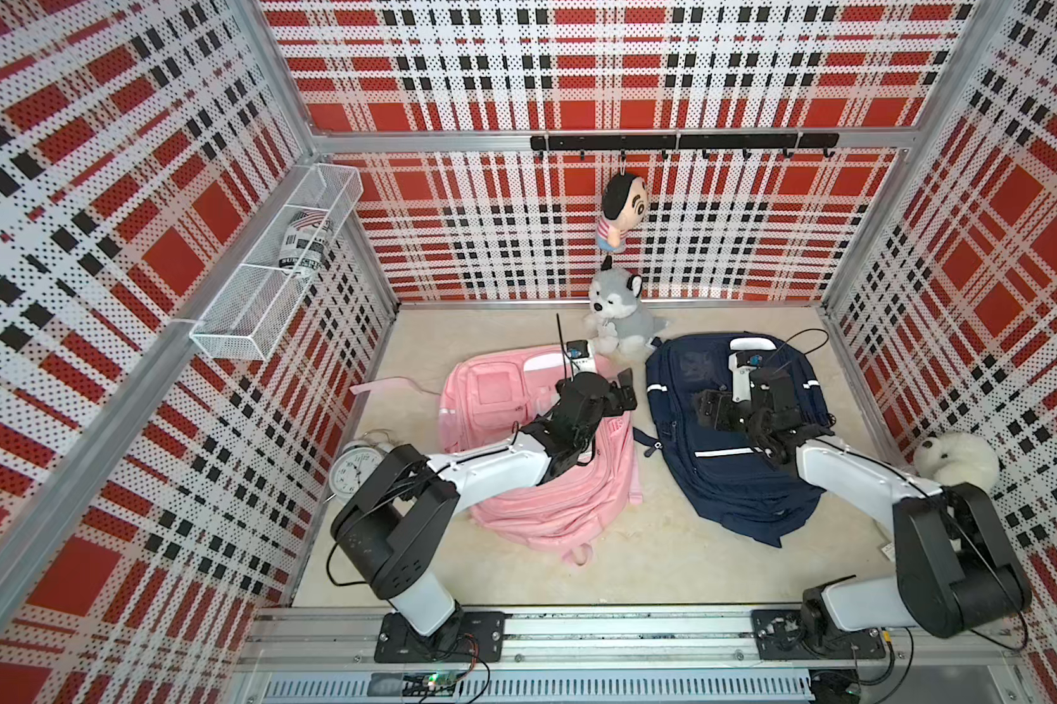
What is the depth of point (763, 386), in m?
0.70
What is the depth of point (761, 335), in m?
1.10
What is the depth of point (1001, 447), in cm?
76.6
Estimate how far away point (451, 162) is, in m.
0.97
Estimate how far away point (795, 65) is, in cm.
83.1
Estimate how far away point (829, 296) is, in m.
1.24
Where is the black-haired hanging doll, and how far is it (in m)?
(626, 194), 0.920 m
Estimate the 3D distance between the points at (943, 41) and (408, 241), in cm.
114.0
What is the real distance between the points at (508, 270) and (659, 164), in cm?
47.1
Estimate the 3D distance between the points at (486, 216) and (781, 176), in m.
0.67
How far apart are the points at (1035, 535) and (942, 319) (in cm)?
38.5
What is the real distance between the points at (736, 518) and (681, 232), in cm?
66.1
